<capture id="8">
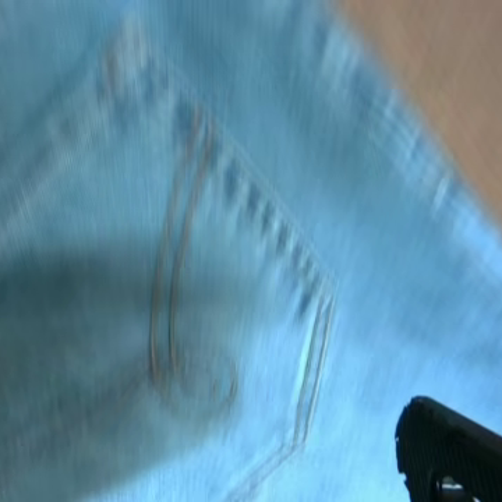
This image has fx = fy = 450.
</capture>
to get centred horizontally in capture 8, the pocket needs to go right.
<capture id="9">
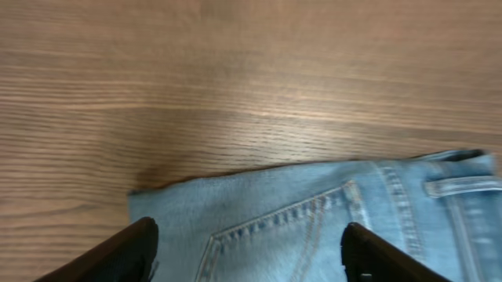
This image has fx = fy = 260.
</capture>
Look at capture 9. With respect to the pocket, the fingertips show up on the left side of the frame.
